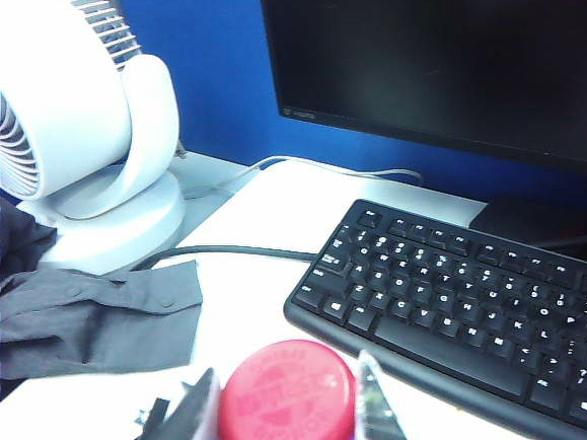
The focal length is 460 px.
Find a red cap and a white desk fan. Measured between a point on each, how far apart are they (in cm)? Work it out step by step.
Red cap: pixel (291, 389), depth ~ 9.5 cm
White desk fan: pixel (86, 100), depth ~ 42.2 cm
Offset in the image plane ~ 24.8 cm
Depth offset = 42.2 - 9.5 = 32.7 cm
Total distance = sqrt(offset in the image plane**2 + depth offset**2) = sqrt(24.8**2 + 32.7**2) = 41.0 cm
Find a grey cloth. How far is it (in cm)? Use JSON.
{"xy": [68, 322], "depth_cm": 36.1}
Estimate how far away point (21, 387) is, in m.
0.355
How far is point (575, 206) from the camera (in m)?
0.478
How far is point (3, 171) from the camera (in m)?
0.467
